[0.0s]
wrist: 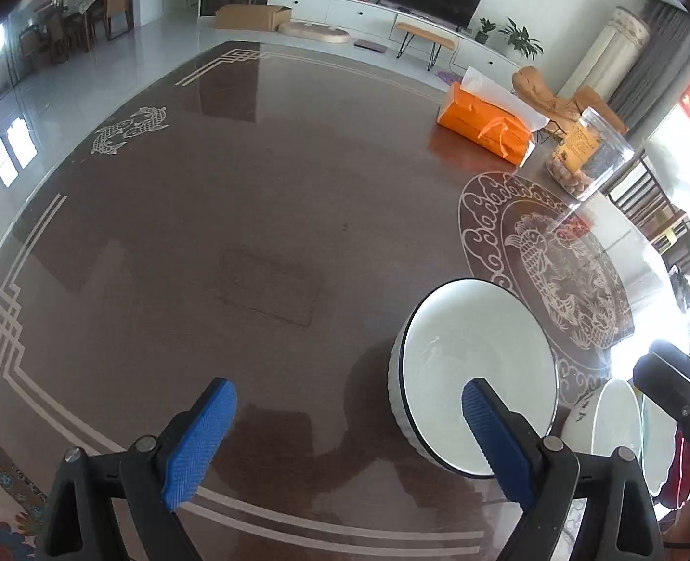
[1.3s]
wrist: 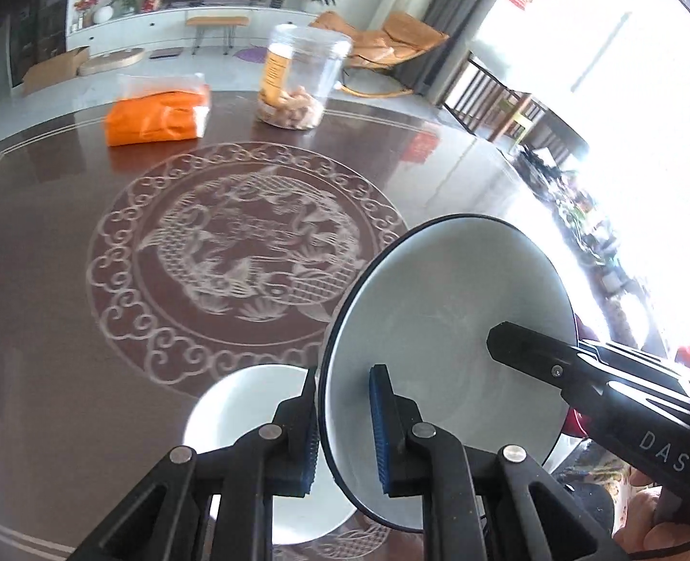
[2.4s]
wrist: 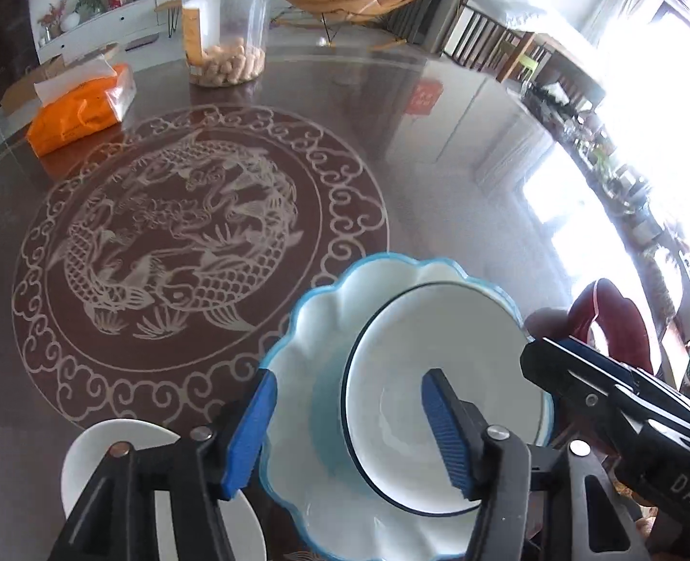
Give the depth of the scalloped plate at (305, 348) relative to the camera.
5.8 inches
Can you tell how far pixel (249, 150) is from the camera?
9.8 inches
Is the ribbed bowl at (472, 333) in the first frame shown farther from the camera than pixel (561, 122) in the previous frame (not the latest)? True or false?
false
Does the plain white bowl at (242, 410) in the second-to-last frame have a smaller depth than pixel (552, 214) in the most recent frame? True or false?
true
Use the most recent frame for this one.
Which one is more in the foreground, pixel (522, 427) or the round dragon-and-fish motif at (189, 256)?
pixel (522, 427)
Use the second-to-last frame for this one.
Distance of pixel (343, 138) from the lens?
17.2 inches
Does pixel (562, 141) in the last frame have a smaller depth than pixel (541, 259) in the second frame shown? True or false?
false
